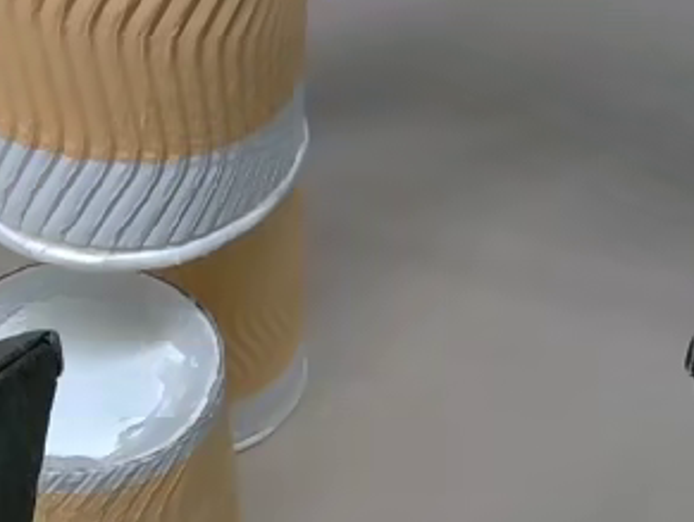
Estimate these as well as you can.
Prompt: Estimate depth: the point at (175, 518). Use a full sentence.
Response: The z-distance from the camera to the point at (175, 518) is 163 millimetres.

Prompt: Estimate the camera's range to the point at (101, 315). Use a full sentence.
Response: The camera depth at the point at (101, 315) is 170 millimetres.

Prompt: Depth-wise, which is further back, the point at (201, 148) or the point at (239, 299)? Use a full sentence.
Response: Ranking the point at (201, 148) and the point at (239, 299) by depth, the farther comes out as the point at (239, 299).

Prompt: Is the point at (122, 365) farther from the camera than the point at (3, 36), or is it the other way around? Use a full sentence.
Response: For the point at (122, 365) versus the point at (3, 36), the deeper object is the point at (122, 365).

